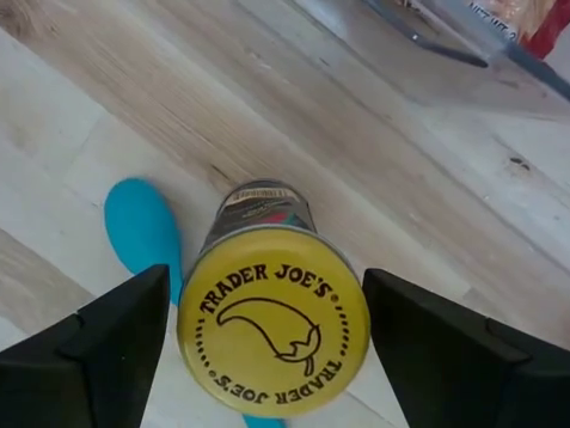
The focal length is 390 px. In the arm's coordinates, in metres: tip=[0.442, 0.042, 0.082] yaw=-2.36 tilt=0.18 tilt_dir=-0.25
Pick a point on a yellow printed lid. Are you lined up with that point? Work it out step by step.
Yellow printed lid: at (275, 322)
Going straight down, the gripper lands at: (270, 283)
Error right in the picture ≈ 0.001 m
Error up in the picture ≈ 0.001 m
Picture right, in the arm's axes = (cos(yaw), sin(yaw)) = (cos(-2.36), sin(-2.36)) = (-0.710, -0.704)
Picture up, in the arm's axes = (-sin(yaw), cos(yaw)) = (0.704, -0.710)
Move = error right · picture right + error up · picture up = 0.001 · (-0.710, -0.704) + 0.001 · (0.704, -0.710) = (0.000, -0.001) m
New position = tip + move = (0.442, 0.042) + (0.000, -0.001) = (0.442, 0.041) m
Distance to move = √(0.000² + (-0.001)²) = 0.001 m
Lined up (within 0.02 m)? 0.001 < 0.02, so yes
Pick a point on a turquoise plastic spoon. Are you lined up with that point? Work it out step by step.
Turquoise plastic spoon: at (142, 233)
Going straight down, the gripper lands at: (270, 283)
Error right in the picture ≈ -0.062 m
Error up in the picture ≈ -0.007 m, ignoring height (the point only appears above the landing spot because of the viewpoint)
Picture right, in the arm's axes = (cos(yaw), sin(yaw)) = (cos(-2.36), sin(-2.36)) = (-0.710, -0.704)
Picture up, in the arm's axes = (-sin(yaw), cos(yaw)) = (0.704, -0.710)
Move = error right · picture right + error up · picture up = -0.062 · (-0.710, -0.704) + (-0.007) · (0.704, -0.710) = (0.039, 0.049) m
New position = tip + move = (0.442, 0.042) + (0.039, 0.049) = (0.481, 0.091) m
Distance to move = √(0.039² + 0.049²) = 0.063 m
Lined up (within 0.02 m)? 0.063 ≥ 0.02, so no
